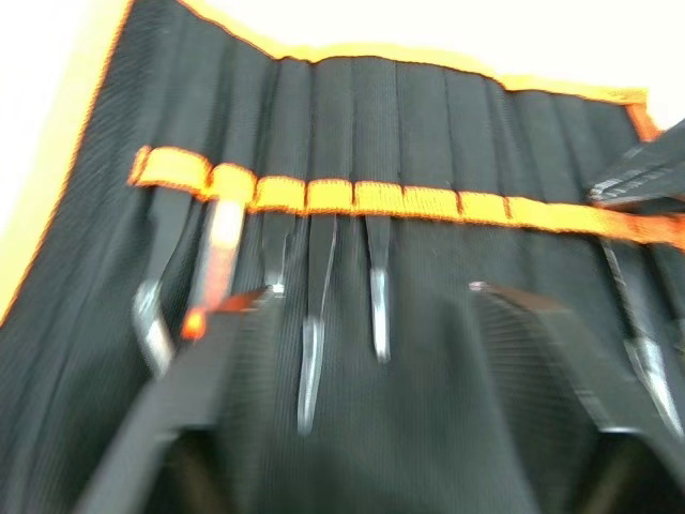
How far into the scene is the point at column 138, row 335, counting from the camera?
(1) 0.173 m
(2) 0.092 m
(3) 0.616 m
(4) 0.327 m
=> 2
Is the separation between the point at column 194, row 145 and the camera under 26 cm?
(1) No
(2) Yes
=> 2
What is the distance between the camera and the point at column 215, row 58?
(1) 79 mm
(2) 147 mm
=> 2
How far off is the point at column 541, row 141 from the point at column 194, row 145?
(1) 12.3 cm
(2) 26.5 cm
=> 1
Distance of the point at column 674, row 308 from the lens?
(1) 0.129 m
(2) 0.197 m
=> 1
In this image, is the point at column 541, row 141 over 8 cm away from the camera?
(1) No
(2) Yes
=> 2
